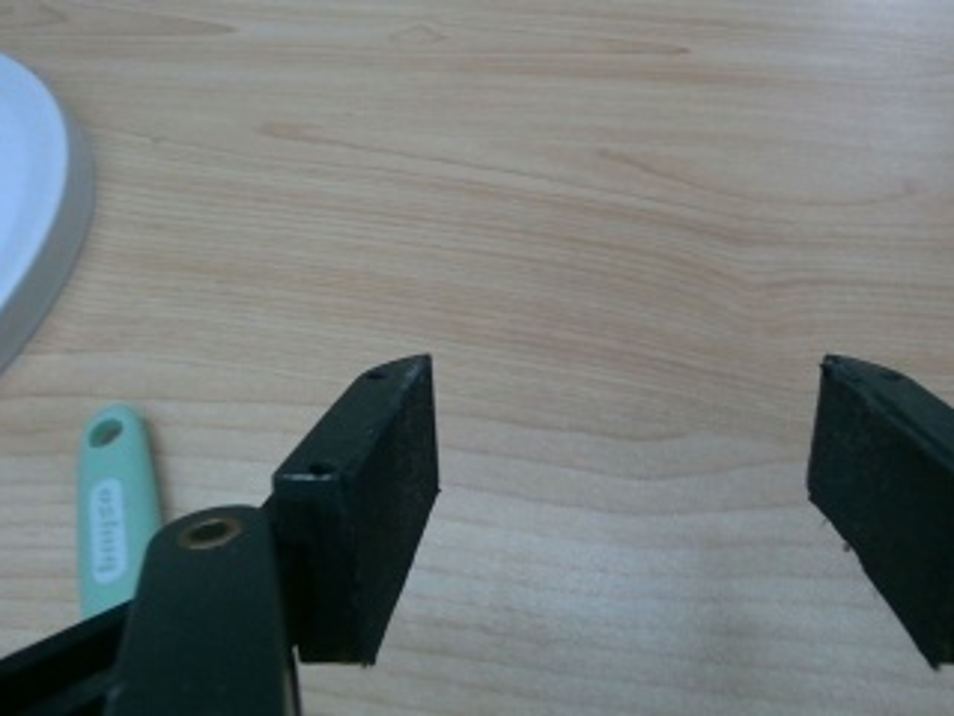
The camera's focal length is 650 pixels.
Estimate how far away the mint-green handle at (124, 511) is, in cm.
14.6
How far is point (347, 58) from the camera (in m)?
0.24
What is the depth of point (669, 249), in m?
0.19
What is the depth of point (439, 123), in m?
0.22
